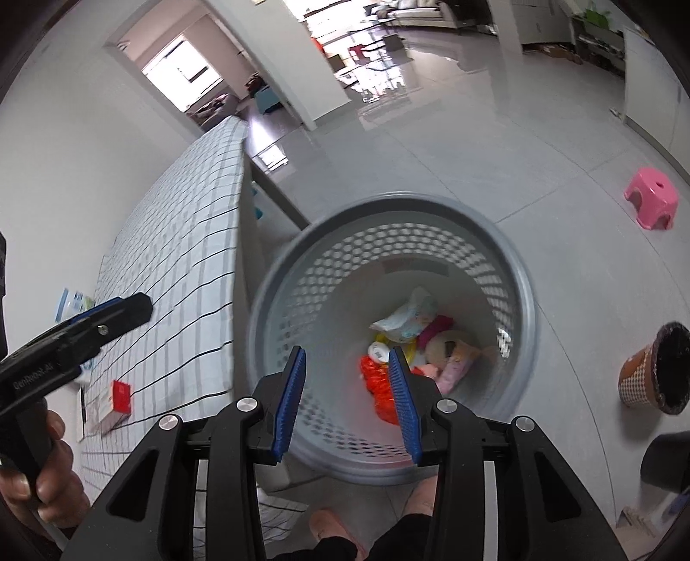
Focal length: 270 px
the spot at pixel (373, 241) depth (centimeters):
31
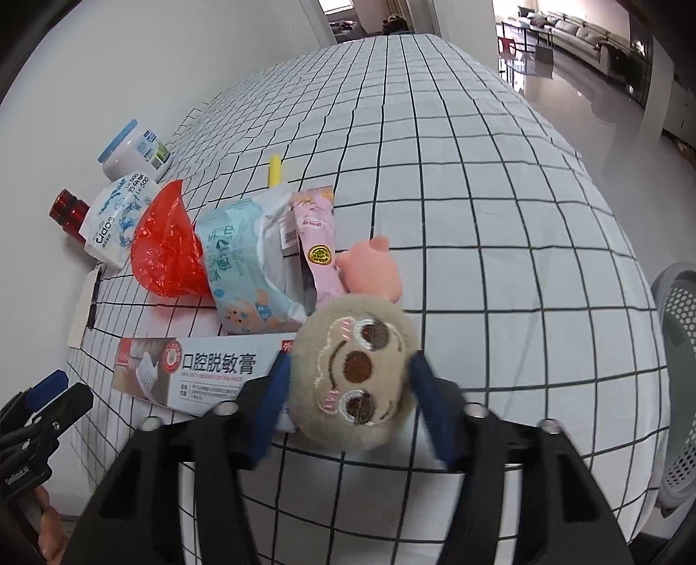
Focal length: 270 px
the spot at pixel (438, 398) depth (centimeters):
8
